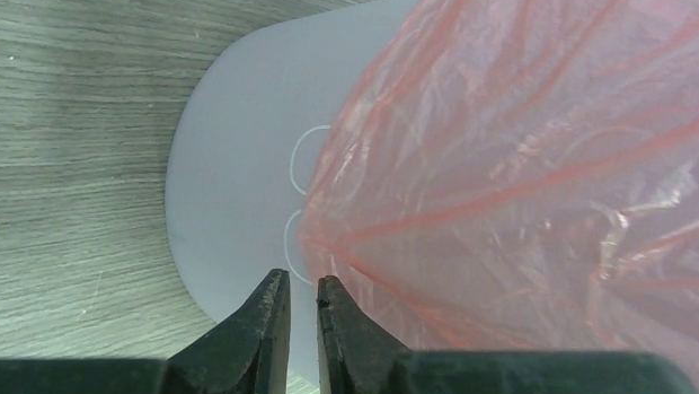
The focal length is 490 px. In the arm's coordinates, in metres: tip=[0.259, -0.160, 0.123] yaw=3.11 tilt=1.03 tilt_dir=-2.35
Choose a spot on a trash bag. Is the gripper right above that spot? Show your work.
Trash bag: at (547, 208)
Where the gripper would land: (120, 231)
Error right in the image ≈ 0.021 m
Error up in the image ≈ 0.027 m
Image right, in the arm's axes = (cos(yaw), sin(yaw)) = (cos(3.11), sin(3.11)) = (-1.000, 0.032)
Image up, in the arm's axes = (-sin(yaw), cos(yaw)) = (-0.032, -1.000)
Move = error right × image right + error up × image up = 0.021 × (-1.000, 0.032) + 0.027 × (-0.032, -1.000) = (-0.022, -0.026) m
Target = tip + move = (0.259, -0.160) + (-0.022, -0.026) = (0.237, -0.186) m
Length of the move = √((-0.022)² + (-0.026)²) = 0.034 m
Lined up (within 0.02 m)? 0.034 ≥ 0.02, so no
